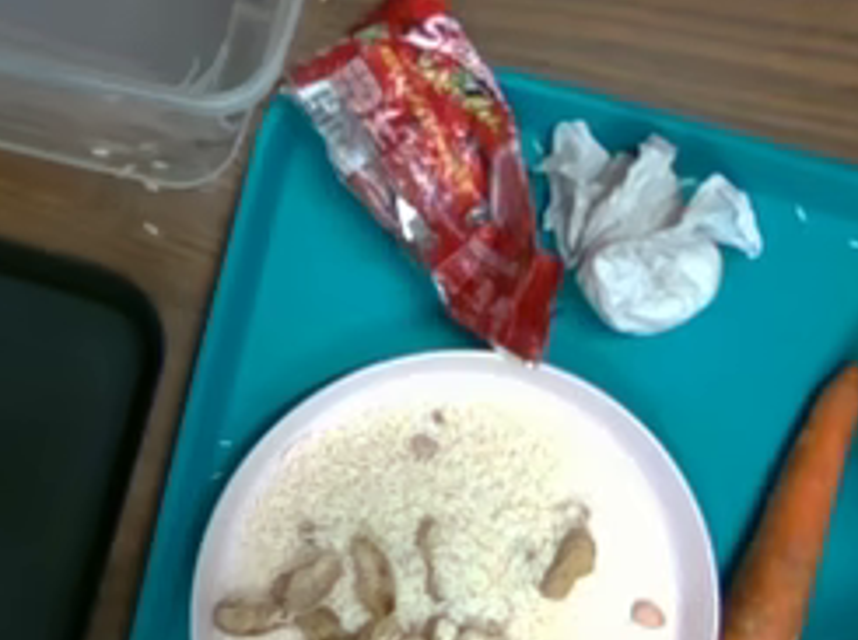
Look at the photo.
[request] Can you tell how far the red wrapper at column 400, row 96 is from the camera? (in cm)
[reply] approximately 38.9 cm
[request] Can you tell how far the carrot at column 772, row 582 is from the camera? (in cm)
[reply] approximately 40.0 cm
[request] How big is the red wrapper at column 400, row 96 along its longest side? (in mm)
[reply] approximately 122 mm
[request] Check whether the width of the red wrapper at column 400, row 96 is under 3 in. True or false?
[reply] true
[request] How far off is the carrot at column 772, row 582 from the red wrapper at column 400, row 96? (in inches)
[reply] approximately 8.4 in
